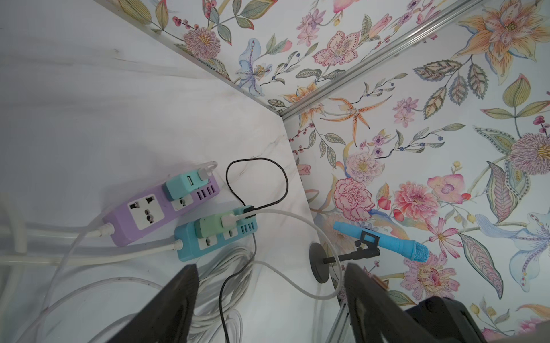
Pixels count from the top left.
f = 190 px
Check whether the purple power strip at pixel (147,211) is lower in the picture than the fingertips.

no

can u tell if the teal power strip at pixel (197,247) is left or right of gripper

left

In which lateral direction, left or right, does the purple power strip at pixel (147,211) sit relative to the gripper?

left

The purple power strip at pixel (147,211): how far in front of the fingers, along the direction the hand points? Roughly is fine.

0.13 m

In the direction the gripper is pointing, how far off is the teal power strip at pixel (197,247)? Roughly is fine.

0.14 m

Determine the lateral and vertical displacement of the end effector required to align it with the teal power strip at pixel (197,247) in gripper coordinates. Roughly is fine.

left by 0.11 m, down by 0.13 m

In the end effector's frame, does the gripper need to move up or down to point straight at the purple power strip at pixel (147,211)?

down

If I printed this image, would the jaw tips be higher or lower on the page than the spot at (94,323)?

higher

